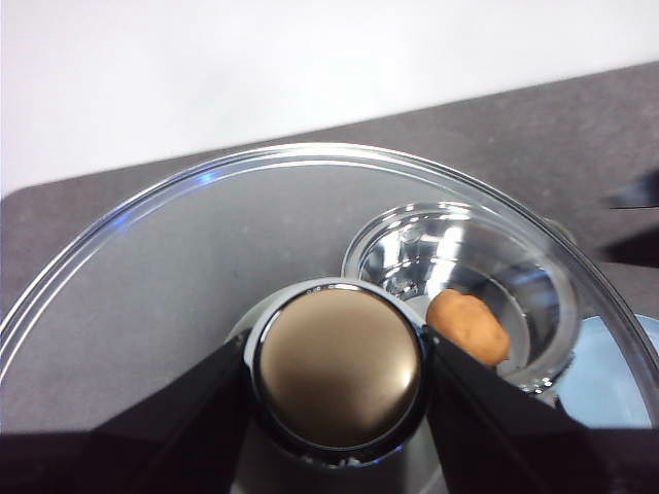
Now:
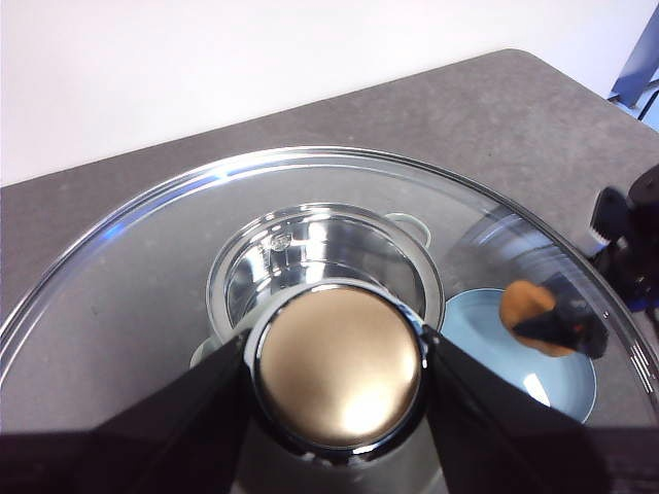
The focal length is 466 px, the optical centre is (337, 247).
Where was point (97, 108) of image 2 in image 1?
[258, 94]
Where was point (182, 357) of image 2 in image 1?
hidden
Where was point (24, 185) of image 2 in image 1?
[190, 158]
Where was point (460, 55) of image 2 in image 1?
[623, 61]
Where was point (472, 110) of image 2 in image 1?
[630, 121]
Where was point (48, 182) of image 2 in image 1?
[210, 157]
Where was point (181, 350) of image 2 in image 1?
hidden
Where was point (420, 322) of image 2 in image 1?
on the gripper
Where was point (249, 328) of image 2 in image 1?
on the gripper
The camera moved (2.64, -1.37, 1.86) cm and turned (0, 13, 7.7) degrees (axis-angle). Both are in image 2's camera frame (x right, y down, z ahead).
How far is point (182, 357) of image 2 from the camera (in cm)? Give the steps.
Same point in image 1: hidden, so can't triangulate
Depth ≈ 55.1 cm
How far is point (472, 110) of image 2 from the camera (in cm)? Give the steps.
Same point in image 1: (630, 121)
Lens distortion: small
Corrected for the turn = (630, 121) rotated by (0, -13, -7.7) degrees = (482, 106)
Parallax in x = 482 - 472 = 10 px
Pixels from centre = 482 - 337 = 145 px
Depth = (focal length × move right - pixels from centre × move ahead) / parallax = (466 × 2.64 - 145 × 1.86) / 10 = (1230.24 - 269.7) / 10 = 960.54 / 10 = 96.1 cm
